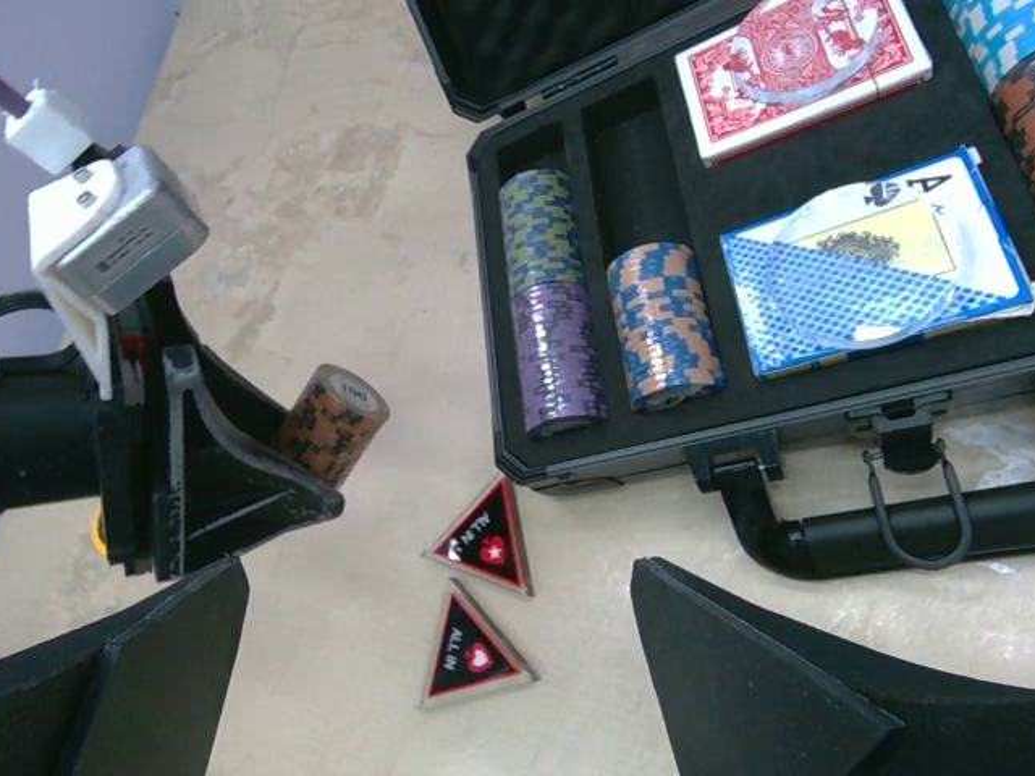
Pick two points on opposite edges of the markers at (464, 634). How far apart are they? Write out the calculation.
Real size ≈ 5.9 cm
Edges: (451, 581), (479, 694)
Size in pixels = √((479 - 451)² + (694 - 581)²) = 116 px
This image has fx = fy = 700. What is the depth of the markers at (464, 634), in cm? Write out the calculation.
Depth = focal length × real size / size in pixels = 700 × 5.9 / 116 = 35.6 cm
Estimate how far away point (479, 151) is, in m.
0.40
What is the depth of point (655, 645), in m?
0.13
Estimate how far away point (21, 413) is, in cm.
23.8
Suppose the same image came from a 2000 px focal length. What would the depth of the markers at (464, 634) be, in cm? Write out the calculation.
Depth = focal length × real size / size in pixels = 2000 × 5.9 / 116 = 101.7 cm
